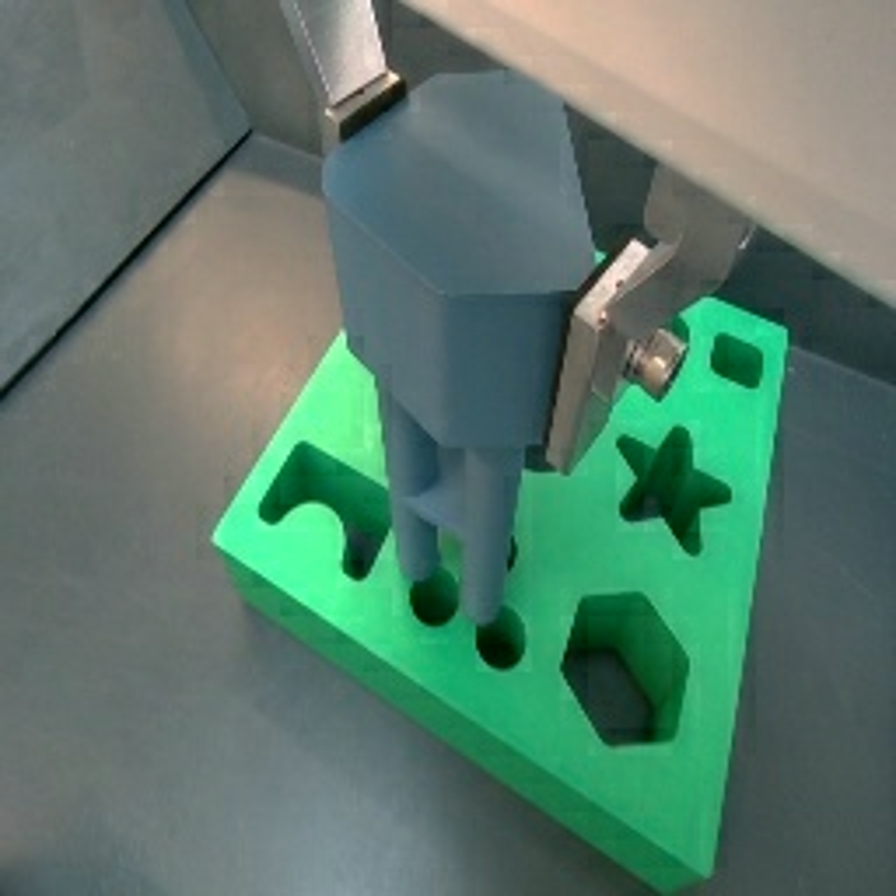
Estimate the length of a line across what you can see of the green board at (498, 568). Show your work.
Physical size ≈ 23.9 cm
Endpoints: (219, 528), (749, 604)
Size in pixels = √((749 - 219)² + (604 - 528)²) = 535 px
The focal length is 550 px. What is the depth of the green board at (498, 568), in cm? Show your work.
Depth = focal length · physical size / size in pixels = 550 · 23.9 / 535 = 24.6 cm
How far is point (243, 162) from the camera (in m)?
0.468
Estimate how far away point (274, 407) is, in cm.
34.9
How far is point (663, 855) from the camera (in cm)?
19.8
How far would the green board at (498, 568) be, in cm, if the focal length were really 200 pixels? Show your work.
Depth = focal length · physical size / size in pixels = 200 · 23.9 / 535 = 8.9 cm
